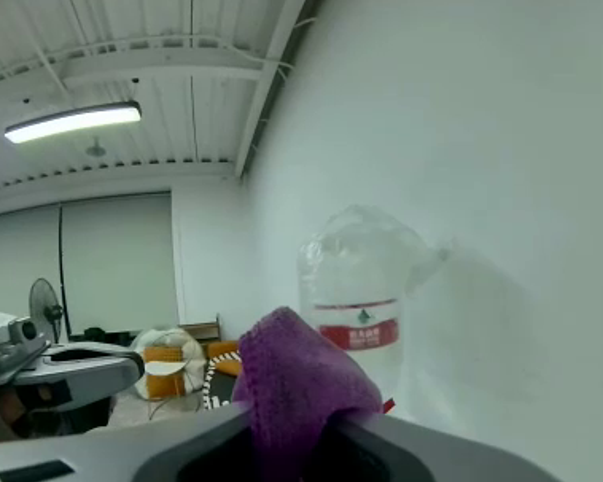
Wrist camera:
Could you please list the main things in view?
I can see a purple cloth, a clear plastic container with a red and white label, a fan, a ceiling light, window blinds, and some white and orange items in the background.

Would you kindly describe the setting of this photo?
An indoor room with white walls

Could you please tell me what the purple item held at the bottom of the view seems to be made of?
Soft, fuzzy fabric

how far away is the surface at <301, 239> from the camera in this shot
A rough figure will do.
Approximately 62 in.

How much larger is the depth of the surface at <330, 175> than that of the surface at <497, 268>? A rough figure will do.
Depth difference is 30 in.

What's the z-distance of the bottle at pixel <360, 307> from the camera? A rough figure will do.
I'd say 19 in.

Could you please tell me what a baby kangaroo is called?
A joey

